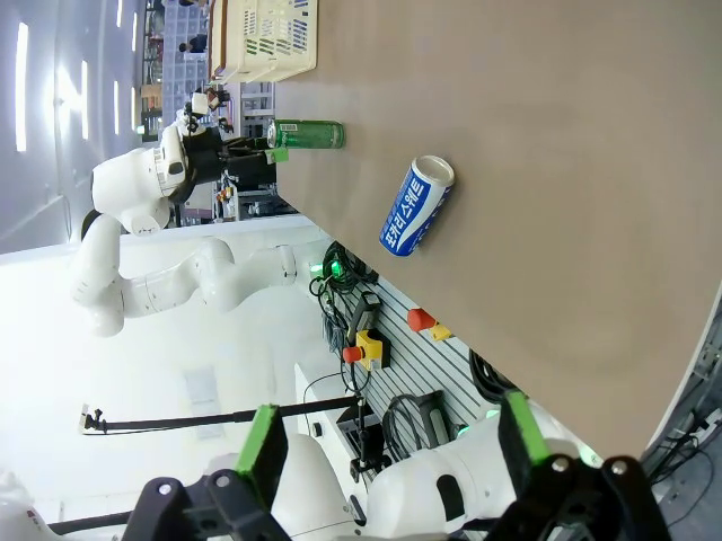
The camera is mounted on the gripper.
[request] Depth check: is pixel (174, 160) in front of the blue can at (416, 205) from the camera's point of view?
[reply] No
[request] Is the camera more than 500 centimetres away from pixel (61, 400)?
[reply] No
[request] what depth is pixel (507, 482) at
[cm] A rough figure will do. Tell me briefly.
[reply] Pixel (507, 482) sits 43 centimetres from the camera.
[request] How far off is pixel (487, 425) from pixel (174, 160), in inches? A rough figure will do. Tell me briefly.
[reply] The Euclidean distance from pixel (174, 160) to pixel (487, 425) measures 24 inches.
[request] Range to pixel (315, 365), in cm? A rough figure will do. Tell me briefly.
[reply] Along the camera's viewing axis, pixel (315, 365) is 142 centimetres out.
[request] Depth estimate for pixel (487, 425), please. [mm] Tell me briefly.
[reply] The distance from the camera to pixel (487, 425) is 518 millimetres.
